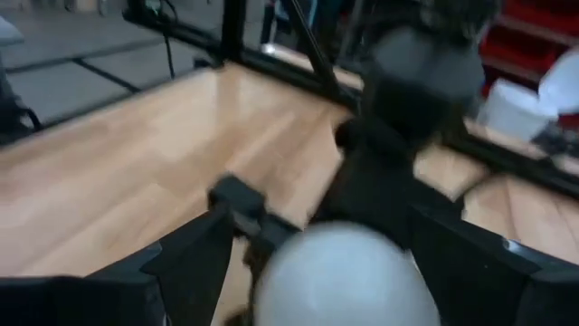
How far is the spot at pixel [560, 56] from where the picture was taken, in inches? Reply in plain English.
86.3 inches, roughly.
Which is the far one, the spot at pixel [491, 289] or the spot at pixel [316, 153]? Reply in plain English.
The spot at pixel [316, 153] is farther.
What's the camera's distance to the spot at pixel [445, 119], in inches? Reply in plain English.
6.0 inches or so.
